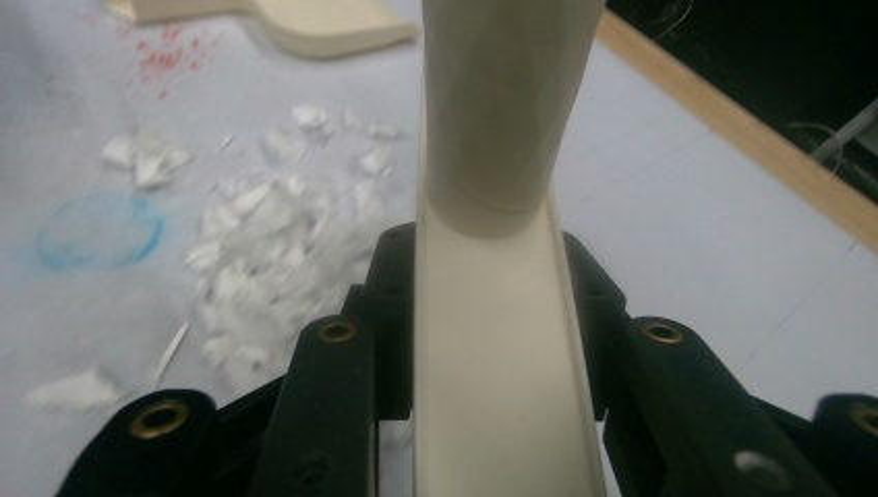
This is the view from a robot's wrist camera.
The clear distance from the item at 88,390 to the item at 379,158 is 15.1cm.
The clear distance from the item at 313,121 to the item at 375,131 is 2.1cm.
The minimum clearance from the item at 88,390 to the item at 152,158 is 9.2cm.
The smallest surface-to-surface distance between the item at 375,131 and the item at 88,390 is 17.6cm.
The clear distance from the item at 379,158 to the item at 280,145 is 2.9cm.
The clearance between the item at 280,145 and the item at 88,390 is 12.4cm.
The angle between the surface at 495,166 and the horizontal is 88°.
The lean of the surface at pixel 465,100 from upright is 4°.
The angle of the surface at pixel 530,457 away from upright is 80°.
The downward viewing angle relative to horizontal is 53°.
